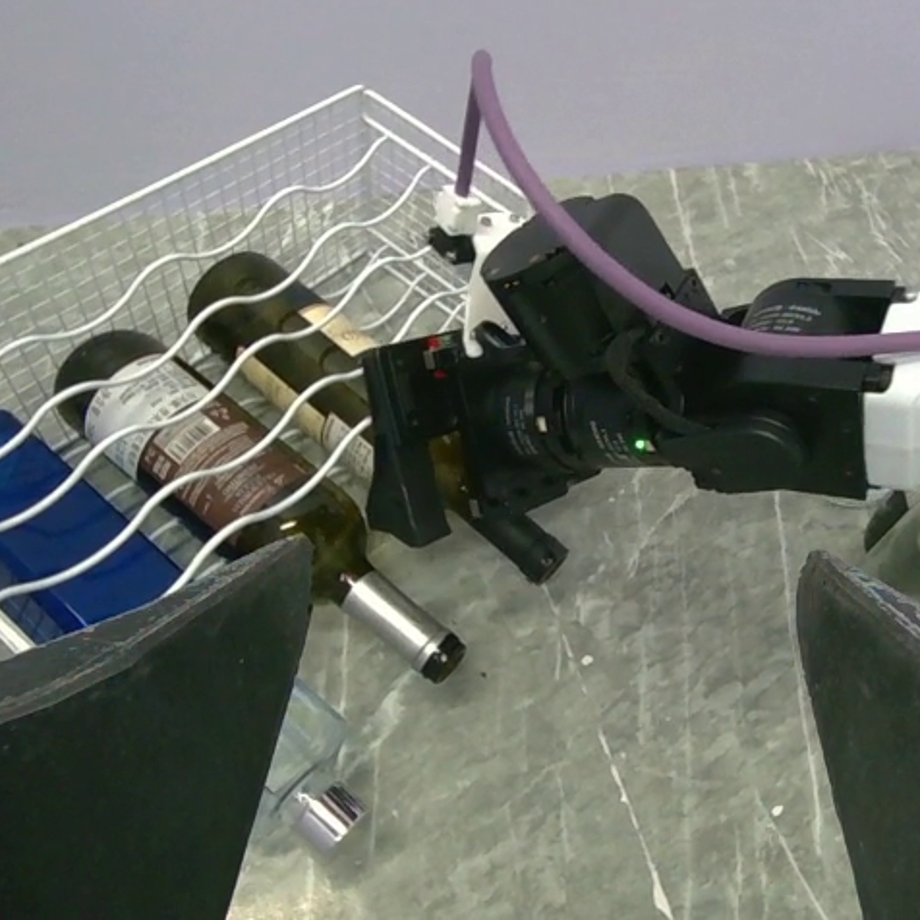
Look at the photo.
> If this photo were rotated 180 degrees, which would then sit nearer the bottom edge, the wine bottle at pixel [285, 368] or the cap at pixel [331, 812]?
the wine bottle
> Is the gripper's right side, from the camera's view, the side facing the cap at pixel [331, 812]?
no
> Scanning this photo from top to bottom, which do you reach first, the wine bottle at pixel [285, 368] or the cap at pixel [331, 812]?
the wine bottle
